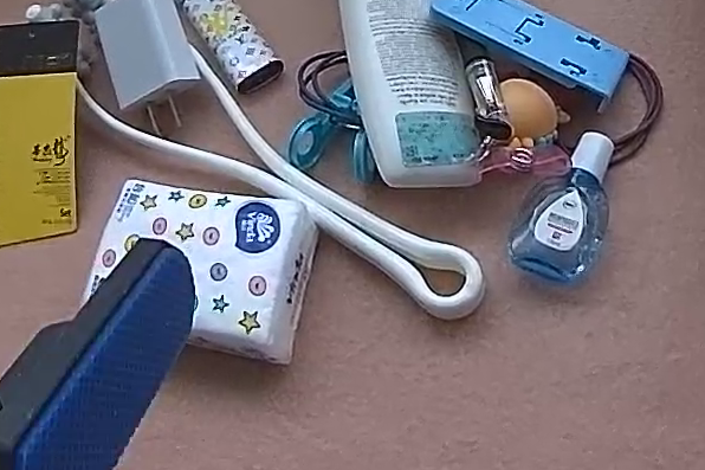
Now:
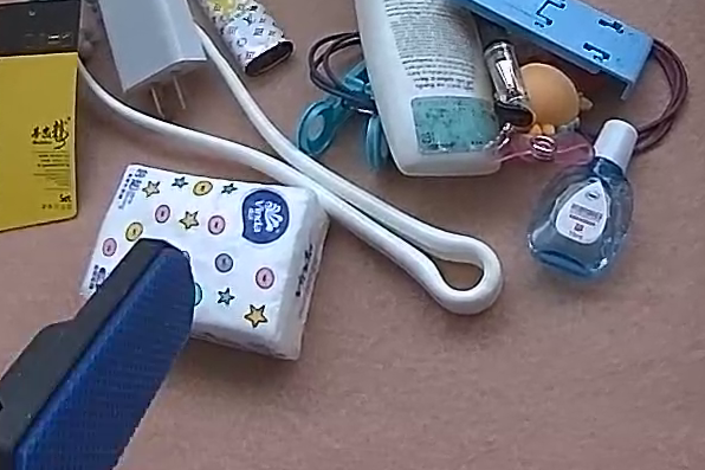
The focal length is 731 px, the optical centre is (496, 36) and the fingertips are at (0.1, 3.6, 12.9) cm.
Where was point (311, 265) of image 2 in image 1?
[302, 274]
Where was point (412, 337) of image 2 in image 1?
[398, 343]
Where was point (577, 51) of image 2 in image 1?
[555, 67]
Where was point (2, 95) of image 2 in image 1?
[3, 114]
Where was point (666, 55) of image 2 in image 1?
[642, 69]
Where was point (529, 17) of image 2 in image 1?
[508, 34]
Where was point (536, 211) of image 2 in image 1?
[516, 220]
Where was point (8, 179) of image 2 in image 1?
[10, 195]
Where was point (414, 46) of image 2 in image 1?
[398, 64]
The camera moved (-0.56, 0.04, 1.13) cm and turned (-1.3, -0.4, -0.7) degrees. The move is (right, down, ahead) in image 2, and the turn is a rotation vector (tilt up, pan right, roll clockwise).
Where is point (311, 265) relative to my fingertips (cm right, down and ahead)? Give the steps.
In image 1: (302, 274)
Lens distortion: too large to triangulate
Depth by eye: about 22.7 cm
Right of the camera: about -6.1 cm
Down from the camera: about 7.5 cm
Offset = (right, down, depth) - fingertips = (-6.1, 7.5, 22.7) - (0.1, 3.6, 12.9) = (-6.2, 3.9, 9.8) cm
Between the fingers? no
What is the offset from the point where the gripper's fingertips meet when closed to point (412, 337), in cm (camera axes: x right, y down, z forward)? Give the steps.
In image 1: (398, 343)
Lens distortion: too large to triangulate
Depth by eye: about 22.0 cm
Right of the camera: about -2.7 cm
Down from the camera: about 9.7 cm
Offset = (right, down, depth) - fingertips = (-2.7, 9.7, 22.0) - (0.1, 3.6, 12.9) = (-2.8, 6.1, 9.1) cm
Between the fingers? no
